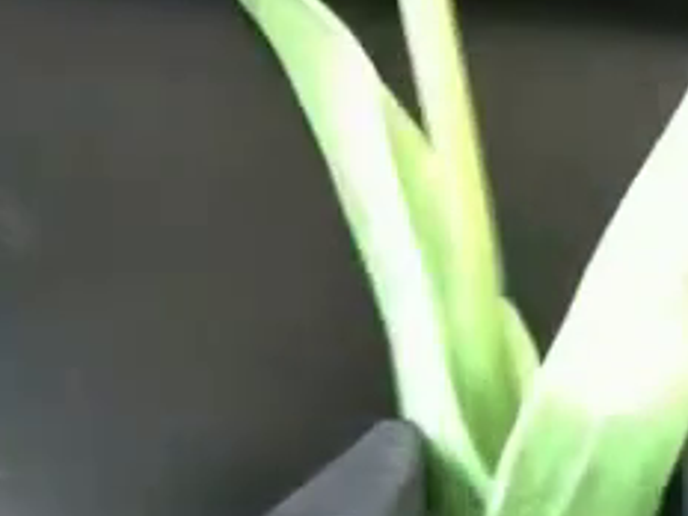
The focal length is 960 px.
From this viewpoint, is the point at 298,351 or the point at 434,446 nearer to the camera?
the point at 434,446

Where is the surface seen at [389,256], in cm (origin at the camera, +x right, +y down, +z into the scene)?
(0.5, 0.0, 10.8)

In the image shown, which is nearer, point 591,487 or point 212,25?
point 591,487

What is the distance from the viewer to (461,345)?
0.103 metres

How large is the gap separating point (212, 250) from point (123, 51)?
1.19 inches

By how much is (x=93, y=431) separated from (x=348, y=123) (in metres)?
0.052

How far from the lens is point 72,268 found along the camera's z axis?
0.131 metres

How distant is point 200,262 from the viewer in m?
0.128

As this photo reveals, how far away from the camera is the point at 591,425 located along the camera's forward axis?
0.095 meters

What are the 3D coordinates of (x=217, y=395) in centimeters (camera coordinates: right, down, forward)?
(-1.6, 1.8, 12.6)

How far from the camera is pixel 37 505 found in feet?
0.418

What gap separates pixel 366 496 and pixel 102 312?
0.193 ft

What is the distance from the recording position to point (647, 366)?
0.095 meters

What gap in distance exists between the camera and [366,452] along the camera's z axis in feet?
0.313

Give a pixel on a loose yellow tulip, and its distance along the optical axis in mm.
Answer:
(490, 392), 102 mm

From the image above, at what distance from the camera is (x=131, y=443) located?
0.127 metres
